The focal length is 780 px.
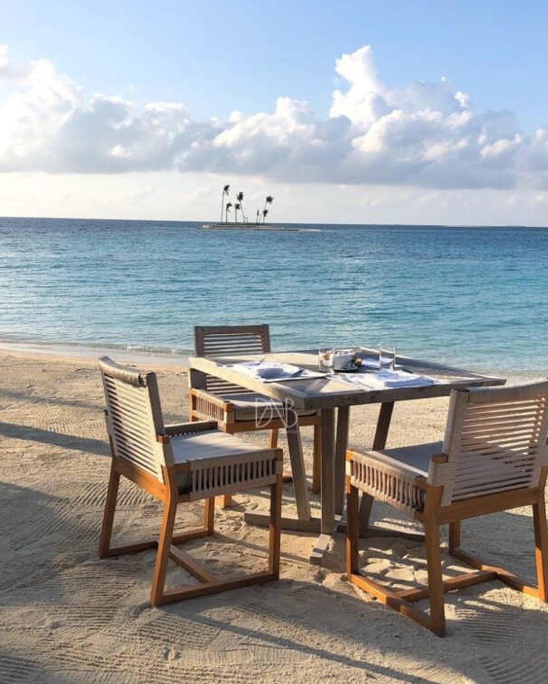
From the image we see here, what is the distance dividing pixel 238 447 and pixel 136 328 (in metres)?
14.2

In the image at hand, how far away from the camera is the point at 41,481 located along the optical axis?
484 centimetres

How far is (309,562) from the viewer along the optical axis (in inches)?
152

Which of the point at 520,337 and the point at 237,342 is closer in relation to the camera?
the point at 237,342

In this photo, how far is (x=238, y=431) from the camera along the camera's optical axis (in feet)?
14.5

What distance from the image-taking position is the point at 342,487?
4422 millimetres

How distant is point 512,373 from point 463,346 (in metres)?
3.33

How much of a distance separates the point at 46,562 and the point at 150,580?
54cm

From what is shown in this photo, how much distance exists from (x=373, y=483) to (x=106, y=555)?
1.34 m

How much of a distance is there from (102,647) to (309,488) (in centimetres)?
230

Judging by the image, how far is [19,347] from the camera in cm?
1356

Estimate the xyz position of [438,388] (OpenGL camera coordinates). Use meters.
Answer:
(0.79, -0.22, -3.76)

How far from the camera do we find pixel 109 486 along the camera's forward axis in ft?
12.3

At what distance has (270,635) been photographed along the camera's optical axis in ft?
10.1

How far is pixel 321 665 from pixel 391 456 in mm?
1012

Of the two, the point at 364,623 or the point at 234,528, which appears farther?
the point at 234,528

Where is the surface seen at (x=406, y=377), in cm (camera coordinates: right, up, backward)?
(67, -18, -394)

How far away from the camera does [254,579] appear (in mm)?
3565

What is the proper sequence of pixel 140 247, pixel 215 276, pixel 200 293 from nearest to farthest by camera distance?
pixel 200 293 < pixel 215 276 < pixel 140 247

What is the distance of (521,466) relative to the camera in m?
3.42

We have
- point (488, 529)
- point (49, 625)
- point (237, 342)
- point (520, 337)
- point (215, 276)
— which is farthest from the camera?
point (215, 276)

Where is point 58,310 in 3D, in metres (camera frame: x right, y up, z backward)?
(-5.73, 0.85, -20.41)
